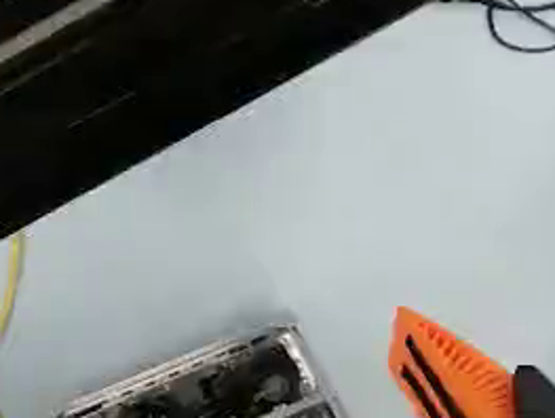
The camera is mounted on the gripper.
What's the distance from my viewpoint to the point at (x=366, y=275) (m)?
1.092 metres.
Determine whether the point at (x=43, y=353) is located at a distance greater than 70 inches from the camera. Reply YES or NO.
NO.
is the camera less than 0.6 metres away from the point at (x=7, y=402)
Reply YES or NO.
NO.
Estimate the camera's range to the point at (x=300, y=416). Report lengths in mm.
765 millimetres.
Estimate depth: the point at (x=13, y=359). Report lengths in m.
0.942 metres.
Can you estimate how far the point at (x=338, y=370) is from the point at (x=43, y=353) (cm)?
62.5 centimetres.
